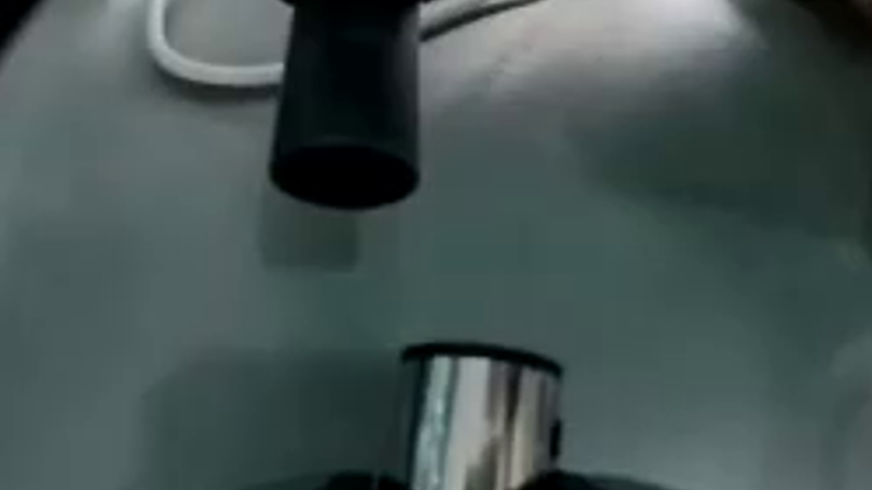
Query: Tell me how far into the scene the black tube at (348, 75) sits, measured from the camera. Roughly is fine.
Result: About 4 inches from the camera.
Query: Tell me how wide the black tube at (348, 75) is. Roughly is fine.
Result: About 1 inch, judging by the image.
